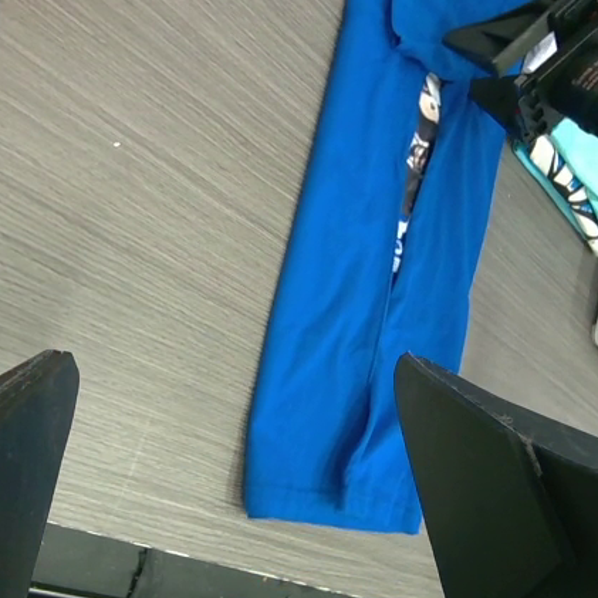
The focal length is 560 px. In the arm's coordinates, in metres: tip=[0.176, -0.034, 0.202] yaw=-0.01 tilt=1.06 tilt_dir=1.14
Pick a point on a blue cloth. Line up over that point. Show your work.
Blue cloth: at (325, 455)
Where the gripper would land: (29, 343)
Error right in the picture ≈ 0.220 m
Error up in the picture ≈ -0.091 m
Picture right, in the arm's axes = (cos(yaw), sin(yaw)) = (cos(-0.01), sin(-0.01)) = (1.000, -0.010)
Picture up, in the arm's axes = (-sin(yaw), cos(yaw)) = (0.010, 1.000)
Move = error right * picture right + error up * picture up = 0.220 * (1.000, -0.010) + (-0.091) * (0.010, 1.000) = (0.219, -0.093) m
New position = tip + move = (0.176, -0.034) + (0.219, -0.093) = (0.395, -0.127) m
Distance to move = sqrt(0.219^2 + (-0.093)^2) = 0.238 m
Lined up before the move (within 0.02 m)? 0.238 >= 0.02, so no
